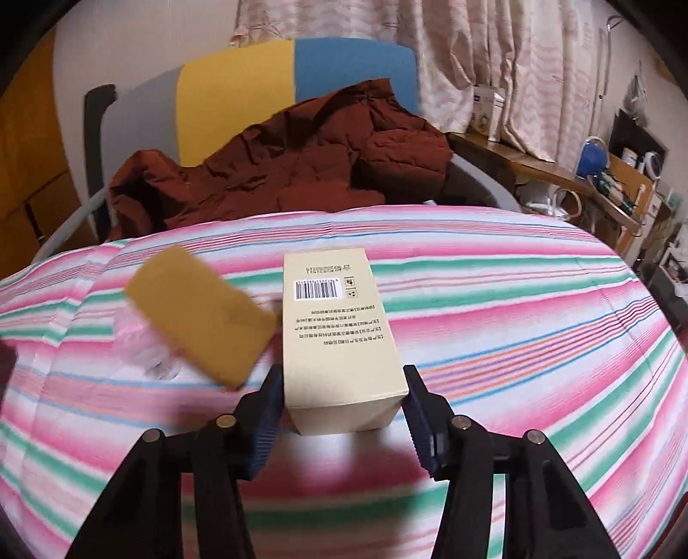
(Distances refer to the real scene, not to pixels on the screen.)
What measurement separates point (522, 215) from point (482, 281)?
0.706ft

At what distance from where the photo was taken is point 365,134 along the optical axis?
611 millimetres

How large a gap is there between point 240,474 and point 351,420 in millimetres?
62

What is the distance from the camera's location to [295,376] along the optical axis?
104mm

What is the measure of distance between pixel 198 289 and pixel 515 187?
3.035ft

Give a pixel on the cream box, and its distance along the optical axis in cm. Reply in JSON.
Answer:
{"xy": [339, 336], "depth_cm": 11.9}

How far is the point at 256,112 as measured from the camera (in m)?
0.593

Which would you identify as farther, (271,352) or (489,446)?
(271,352)

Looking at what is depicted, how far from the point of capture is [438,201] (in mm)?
609

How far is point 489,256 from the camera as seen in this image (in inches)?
9.76

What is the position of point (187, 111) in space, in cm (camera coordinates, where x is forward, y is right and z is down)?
(54.5, -47.5, -58.1)

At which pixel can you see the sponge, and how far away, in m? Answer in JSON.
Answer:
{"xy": [201, 316], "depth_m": 0.113}

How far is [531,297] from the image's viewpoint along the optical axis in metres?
0.206

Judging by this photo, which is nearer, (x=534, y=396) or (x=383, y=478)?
(x=383, y=478)

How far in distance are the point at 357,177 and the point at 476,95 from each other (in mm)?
689

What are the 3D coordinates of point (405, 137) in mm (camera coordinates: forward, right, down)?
(574, 162, -421)

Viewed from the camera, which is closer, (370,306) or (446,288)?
(370,306)

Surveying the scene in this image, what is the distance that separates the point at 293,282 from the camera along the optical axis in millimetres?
142

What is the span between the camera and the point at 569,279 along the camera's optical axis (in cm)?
22.8
